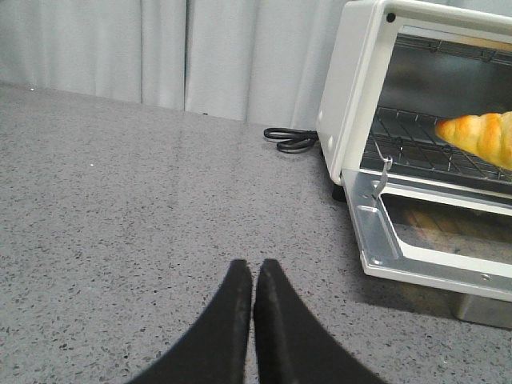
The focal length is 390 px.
Q1. How far the fingers are from the bread? Don't use digits.
A1. thirty-four centimetres

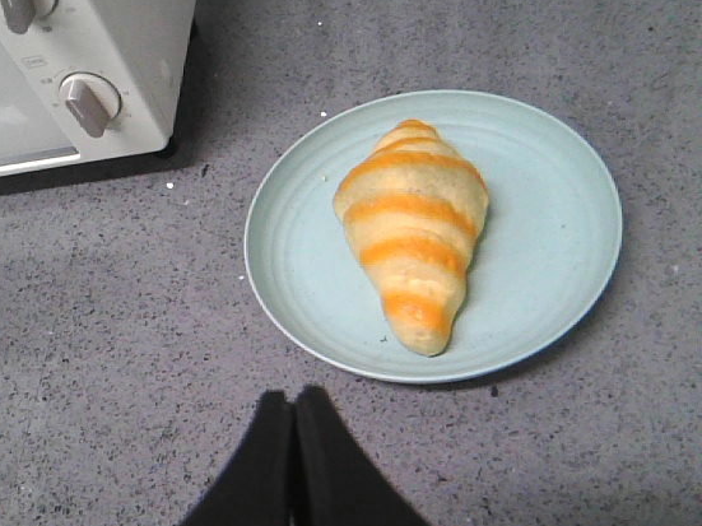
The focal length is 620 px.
Q2. How far the fingers are from the plate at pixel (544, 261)? Don't use digits.
A2. twenty-six centimetres

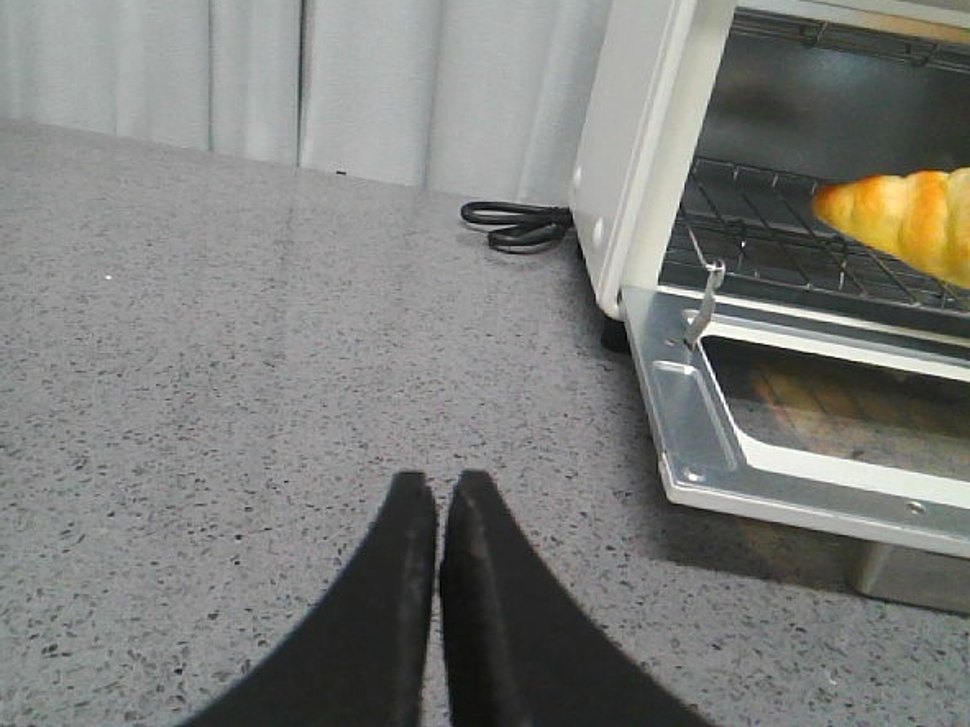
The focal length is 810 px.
Q3. How far the fingers are from the bread? Don't use digits.
A3. thirty-four centimetres

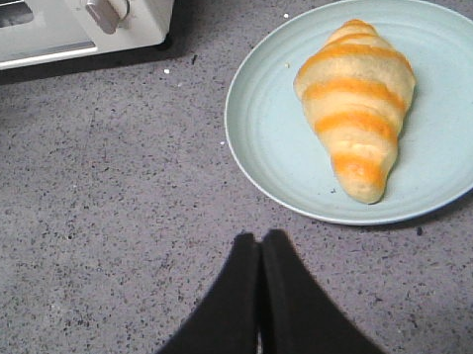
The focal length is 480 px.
Q4. How far the fingers are from the bread? Don't use digits.
A4. twenty-two centimetres

